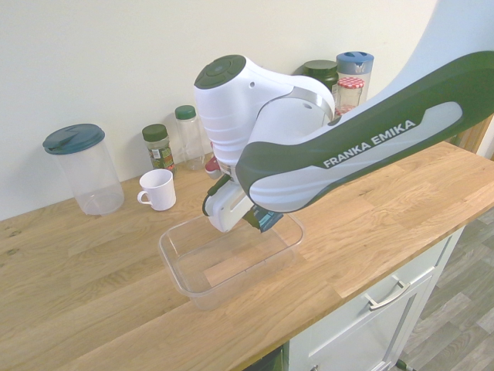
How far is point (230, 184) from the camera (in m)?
0.484
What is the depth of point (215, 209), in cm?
47.2
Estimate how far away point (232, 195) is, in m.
0.479
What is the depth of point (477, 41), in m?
0.210
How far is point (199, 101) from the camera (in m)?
0.377
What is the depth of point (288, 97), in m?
0.356
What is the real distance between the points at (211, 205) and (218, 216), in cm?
2.3
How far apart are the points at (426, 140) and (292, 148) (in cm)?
11.4
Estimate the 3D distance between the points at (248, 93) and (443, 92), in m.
0.202
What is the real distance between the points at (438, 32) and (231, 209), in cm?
35.3
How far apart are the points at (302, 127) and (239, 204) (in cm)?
21.5
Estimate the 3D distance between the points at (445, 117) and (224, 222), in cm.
34.3
